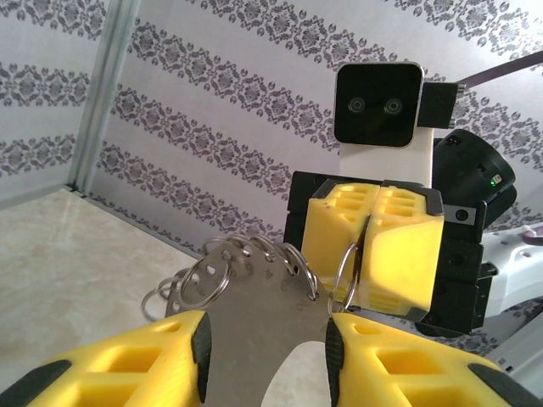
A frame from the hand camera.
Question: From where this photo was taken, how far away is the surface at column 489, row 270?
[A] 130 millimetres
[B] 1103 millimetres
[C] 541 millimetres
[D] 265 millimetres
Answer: [D] 265 millimetres

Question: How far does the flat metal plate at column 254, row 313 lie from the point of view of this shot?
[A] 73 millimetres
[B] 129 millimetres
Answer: [B] 129 millimetres

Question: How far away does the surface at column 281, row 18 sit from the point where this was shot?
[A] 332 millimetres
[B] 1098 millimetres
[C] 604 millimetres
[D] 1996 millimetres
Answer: [C] 604 millimetres

